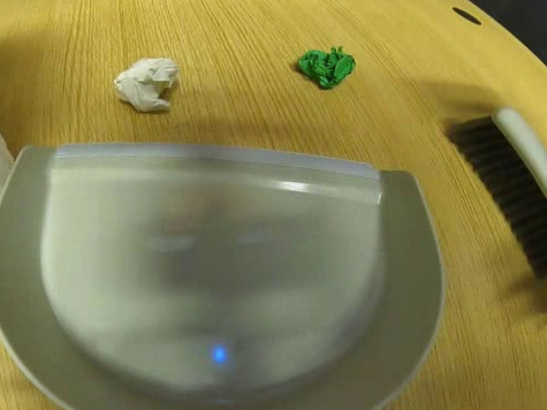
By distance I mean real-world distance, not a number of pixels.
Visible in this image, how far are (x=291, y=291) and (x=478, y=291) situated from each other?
0.475 feet

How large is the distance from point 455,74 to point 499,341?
31.8cm

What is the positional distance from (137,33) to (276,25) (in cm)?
12.4

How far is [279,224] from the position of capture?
0.577 ft

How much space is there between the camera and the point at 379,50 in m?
0.334

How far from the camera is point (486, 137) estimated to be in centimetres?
29.2

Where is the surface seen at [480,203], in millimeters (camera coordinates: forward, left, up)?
(260, -164, 11)

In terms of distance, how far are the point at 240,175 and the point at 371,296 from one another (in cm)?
9.1

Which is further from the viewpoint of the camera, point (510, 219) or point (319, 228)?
point (510, 219)

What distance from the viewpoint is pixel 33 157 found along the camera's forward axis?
0.153m

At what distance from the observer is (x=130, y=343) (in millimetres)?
137

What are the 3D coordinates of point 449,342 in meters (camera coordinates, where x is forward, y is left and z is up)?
(0.194, -0.112, -0.087)

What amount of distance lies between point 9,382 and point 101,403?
0.231ft

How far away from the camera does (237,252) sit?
0.548ft

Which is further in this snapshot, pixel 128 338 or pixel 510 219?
pixel 510 219

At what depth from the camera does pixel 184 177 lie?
0.569 ft

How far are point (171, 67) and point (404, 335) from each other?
0.209 metres

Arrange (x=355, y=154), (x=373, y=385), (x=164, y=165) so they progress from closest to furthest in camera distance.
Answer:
(x=373, y=385) → (x=164, y=165) → (x=355, y=154)

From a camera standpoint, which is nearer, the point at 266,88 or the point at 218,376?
the point at 218,376

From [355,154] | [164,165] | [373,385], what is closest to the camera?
[373,385]

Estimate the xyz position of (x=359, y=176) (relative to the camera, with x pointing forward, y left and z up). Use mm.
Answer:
(188, -45, 18)

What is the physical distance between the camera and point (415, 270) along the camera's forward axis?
0.160 m

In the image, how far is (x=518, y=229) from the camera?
0.849 ft
